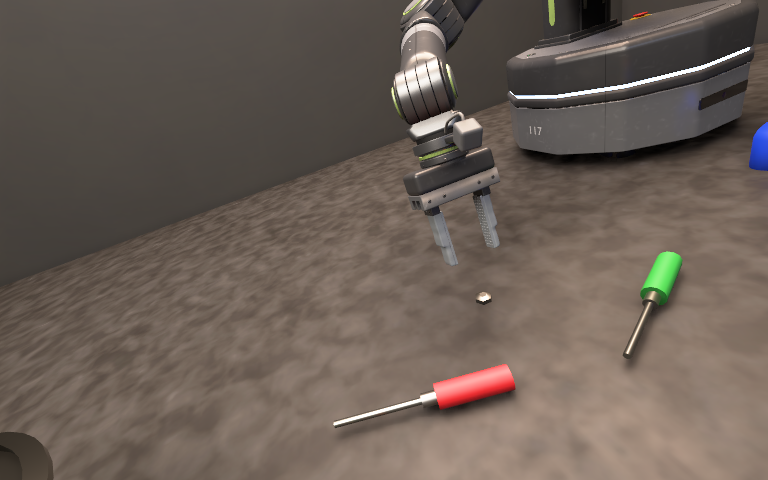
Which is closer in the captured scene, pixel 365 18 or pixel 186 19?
pixel 186 19

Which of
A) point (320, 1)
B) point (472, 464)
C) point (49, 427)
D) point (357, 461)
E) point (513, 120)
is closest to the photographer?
point (472, 464)

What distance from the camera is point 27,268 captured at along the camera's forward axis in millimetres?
1361

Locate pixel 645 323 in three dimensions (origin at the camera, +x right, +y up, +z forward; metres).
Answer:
(0.300, -0.096, 0.403)

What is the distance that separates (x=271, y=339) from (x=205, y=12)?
128.5 cm

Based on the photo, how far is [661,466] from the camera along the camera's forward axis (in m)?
0.295

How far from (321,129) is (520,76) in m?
0.907

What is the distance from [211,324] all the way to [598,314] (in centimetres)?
66.2

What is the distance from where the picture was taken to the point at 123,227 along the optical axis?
1422mm

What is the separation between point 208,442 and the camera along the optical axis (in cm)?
44.4

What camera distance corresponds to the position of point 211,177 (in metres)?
1.467

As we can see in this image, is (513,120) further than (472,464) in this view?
Yes

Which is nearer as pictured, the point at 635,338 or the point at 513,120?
the point at 635,338

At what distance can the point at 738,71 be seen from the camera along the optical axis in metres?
0.724

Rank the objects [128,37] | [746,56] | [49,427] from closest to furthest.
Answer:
[49,427] < [746,56] < [128,37]

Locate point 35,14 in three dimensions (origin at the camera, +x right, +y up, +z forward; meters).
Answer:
(-1.120, 0.725, 1.131)

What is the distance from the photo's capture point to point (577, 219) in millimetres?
660

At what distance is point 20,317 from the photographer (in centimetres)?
100.8

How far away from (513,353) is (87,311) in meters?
1.047

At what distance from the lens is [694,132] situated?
0.746 meters

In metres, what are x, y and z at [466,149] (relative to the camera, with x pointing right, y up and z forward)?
(0.086, 0.094, 0.366)

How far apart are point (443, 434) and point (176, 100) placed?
1480 millimetres

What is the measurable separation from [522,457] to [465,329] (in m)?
0.181
